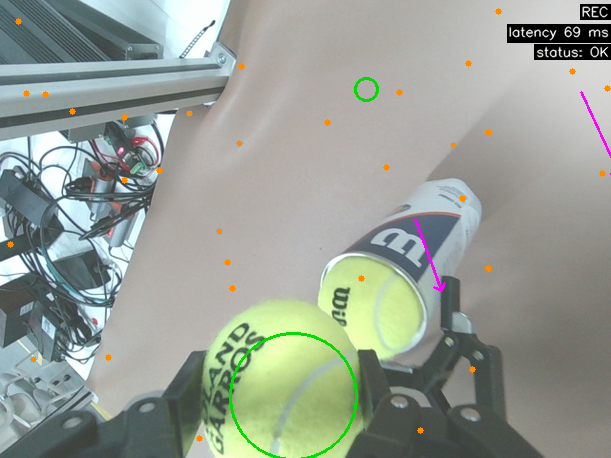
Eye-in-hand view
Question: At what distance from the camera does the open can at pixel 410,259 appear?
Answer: 23.5 centimeters

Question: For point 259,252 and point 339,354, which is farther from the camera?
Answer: point 259,252

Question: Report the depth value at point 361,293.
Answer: 23.1 centimeters

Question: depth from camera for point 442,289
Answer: 25.3 centimeters

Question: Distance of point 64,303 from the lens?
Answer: 94.0 centimeters

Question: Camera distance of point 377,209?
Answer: 43.7 centimeters

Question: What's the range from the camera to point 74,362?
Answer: 111.6 centimeters

